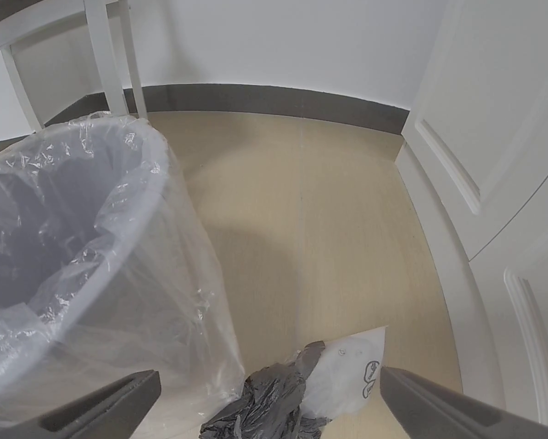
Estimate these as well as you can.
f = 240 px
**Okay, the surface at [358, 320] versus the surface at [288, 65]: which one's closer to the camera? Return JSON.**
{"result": "surface at [358, 320]"}

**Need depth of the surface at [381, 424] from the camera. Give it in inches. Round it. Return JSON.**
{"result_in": 8}

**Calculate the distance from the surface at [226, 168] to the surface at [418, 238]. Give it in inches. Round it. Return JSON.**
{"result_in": 17}

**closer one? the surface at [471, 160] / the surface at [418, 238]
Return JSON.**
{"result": "surface at [471, 160]"}

